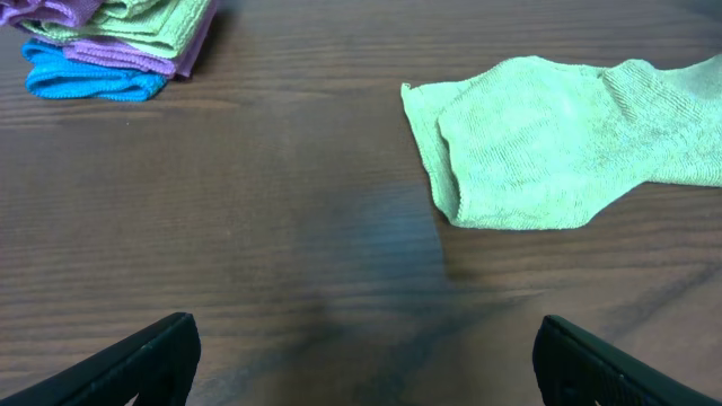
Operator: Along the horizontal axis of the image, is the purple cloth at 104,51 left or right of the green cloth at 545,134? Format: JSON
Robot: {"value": "left"}
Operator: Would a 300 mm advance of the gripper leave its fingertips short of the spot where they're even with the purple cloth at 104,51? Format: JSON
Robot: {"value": false}
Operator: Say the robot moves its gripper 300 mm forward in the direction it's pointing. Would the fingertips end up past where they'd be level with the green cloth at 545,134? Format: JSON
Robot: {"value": true}
